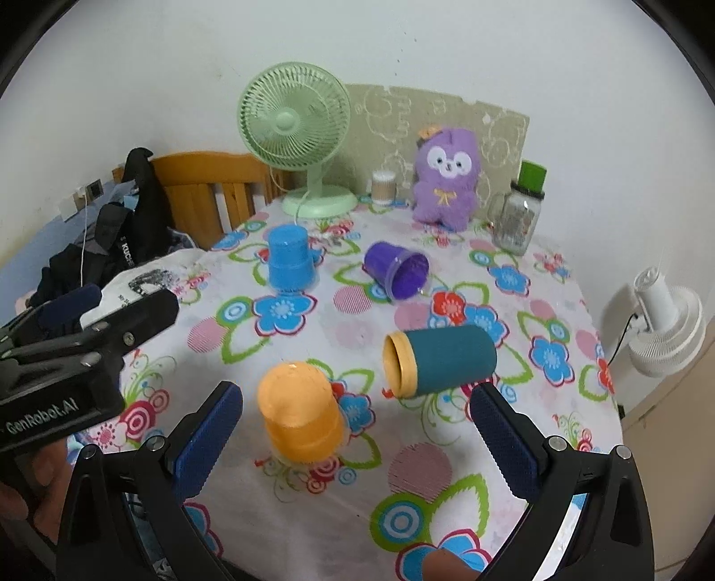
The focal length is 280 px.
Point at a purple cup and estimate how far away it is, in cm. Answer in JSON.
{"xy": [393, 267], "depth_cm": 32.8}
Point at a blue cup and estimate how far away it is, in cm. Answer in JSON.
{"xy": [291, 269], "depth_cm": 35.0}
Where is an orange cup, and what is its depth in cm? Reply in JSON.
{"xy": [304, 420], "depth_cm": 17.0}
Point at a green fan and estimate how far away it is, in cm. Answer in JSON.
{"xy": [294, 111], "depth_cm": 36.8}
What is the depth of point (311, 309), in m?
0.358
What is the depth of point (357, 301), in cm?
37.1
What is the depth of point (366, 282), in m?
0.399
